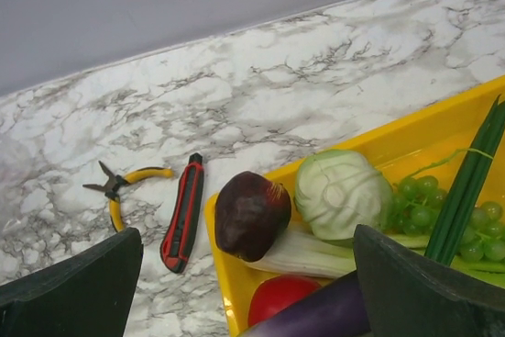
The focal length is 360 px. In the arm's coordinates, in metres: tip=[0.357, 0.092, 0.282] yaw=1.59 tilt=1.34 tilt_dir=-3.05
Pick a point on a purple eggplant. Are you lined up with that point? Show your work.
Purple eggplant: pixel (330, 316)
Spot straight below the gripper: (320, 297)
Offset right in the picture ~ 0.007 m
Offset up in the picture ~ -0.015 m
Picture right, in the arm's axes = (cos(yaw), sin(yaw)) = (cos(1.59), sin(1.59)) = (-0.019, 1.000)
Picture up, in the arm's axes = (-sin(yaw), cos(yaw)) = (-1.000, -0.019)
Move = offset right * picture right + offset up * picture up = 0.007 * (-0.019, 1.000) + (-0.015) * (-1.000, -0.019) = (0.015, 0.007) m
New position = tip + move = (0.357, 0.092) + (0.015, 0.007) = (0.372, 0.099) m
Distance to move = sqrt(0.015**2 + 0.007**2) = 0.017 m
Lined up (within 0.02 m)? 0.017 < 0.02, so yes
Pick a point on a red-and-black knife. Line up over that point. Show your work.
Red-and-black knife: pixel (178, 242)
Spot straight below the gripper: (320, 297)
Offset right in the picture ~ -0.183 m
Offset up in the picture ~ 0.089 m
Picture right, in the arm's axes = (cos(yaw), sin(yaw)) = (cos(1.59), sin(1.59)) = (-0.019, 1.000)
Picture up, in the arm's axes = (-sin(yaw), cos(yaw)) = (-1.000, -0.019)
Move = offset right * picture right + offset up * picture up = -0.183 * (-0.019, 1.000) + 0.089 * (-1.000, -0.019) = (-0.086, -0.185) m
New position = tip + move = (0.357, 0.092) + (-0.086, -0.185) = (0.271, -0.093) m
Distance to move = sqrt((-0.086)**2 + (-0.185)**2) = 0.204 m
Lined up before the move (within 0.02 m)? 0.204 >= 0.02, so no
